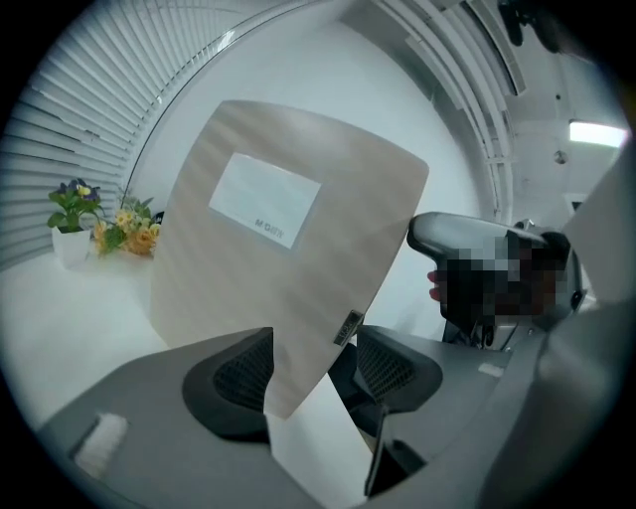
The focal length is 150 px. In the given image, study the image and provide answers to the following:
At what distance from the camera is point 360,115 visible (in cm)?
67.7

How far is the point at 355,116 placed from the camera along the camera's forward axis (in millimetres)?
669

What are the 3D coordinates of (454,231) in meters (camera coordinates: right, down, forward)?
(0.082, -0.013, 0.071)

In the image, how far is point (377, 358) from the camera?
69 millimetres

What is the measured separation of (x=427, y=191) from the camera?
0.982m

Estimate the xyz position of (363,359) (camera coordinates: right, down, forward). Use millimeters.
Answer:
(31, 73, 88)

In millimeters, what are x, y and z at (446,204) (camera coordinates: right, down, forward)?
(1173, -442, 1085)

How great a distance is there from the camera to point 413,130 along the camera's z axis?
2.748 ft

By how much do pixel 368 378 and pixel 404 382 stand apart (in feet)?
0.146

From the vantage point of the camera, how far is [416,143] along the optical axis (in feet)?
2.861

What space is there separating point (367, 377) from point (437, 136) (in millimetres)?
1798

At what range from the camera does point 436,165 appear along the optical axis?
100.4 centimetres

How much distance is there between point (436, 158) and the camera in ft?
3.247

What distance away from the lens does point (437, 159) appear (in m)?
0.997

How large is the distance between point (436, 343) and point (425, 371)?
22mm
